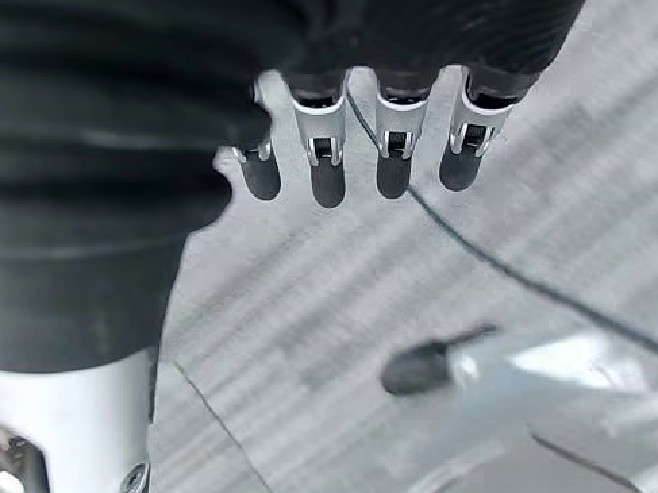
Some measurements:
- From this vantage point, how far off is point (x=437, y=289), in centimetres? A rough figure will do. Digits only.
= 56
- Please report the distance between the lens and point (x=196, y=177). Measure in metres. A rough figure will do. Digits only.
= 0.06
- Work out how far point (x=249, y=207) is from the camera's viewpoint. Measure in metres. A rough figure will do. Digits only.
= 0.60
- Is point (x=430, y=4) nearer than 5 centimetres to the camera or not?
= no
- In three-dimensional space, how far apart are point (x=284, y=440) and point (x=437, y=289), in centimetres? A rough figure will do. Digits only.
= 31
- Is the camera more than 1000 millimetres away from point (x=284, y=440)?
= no
